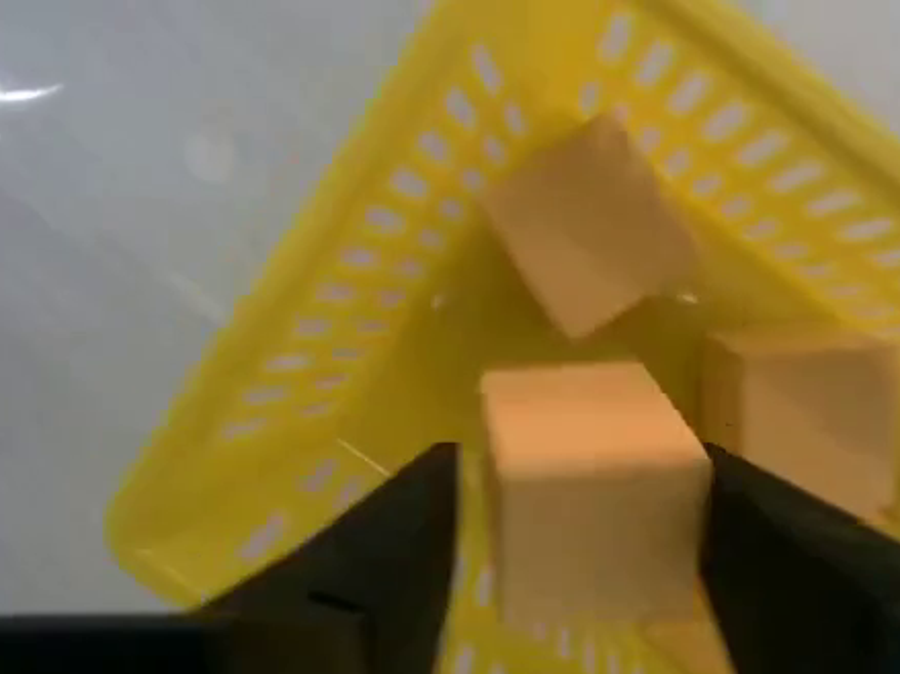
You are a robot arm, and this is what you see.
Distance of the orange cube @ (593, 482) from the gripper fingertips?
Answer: About 19 millimeters
